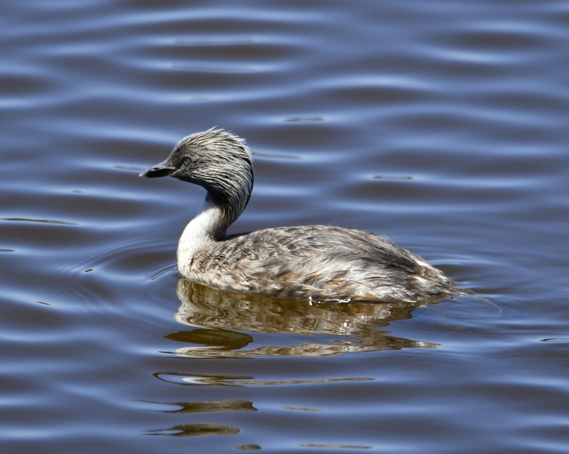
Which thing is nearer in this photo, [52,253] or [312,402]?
[312,402]

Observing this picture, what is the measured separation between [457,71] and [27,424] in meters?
8.78

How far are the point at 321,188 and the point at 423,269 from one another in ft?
8.78

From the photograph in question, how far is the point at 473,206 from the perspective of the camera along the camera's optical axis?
10.8 meters

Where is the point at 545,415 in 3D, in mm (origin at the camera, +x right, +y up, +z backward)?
(1855, -1341, -7047)

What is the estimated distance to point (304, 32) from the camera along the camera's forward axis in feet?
48.8

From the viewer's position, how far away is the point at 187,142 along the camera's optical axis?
9.59m

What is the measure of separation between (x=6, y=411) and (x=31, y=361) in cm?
80

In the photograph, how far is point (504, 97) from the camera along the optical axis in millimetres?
13156

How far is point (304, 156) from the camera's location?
12.1 meters

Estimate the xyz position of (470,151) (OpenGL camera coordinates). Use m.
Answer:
(2.25, 0.92, -12.04)

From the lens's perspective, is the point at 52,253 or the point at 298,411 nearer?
the point at 298,411

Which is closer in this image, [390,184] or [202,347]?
[202,347]

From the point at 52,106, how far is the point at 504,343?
7.53m

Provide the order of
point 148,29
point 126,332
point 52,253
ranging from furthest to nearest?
1. point 148,29
2. point 52,253
3. point 126,332

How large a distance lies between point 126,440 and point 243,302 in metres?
2.40

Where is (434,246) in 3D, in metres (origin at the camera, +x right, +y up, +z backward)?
(1.51, -0.20, -9.95)

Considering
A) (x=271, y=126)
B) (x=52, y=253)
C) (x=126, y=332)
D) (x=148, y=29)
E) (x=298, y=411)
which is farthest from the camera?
(x=148, y=29)

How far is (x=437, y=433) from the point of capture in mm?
6816

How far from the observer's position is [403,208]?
10797 millimetres

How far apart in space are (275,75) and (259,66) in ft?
1.46

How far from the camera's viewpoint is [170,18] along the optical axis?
606 inches

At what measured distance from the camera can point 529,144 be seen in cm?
1212
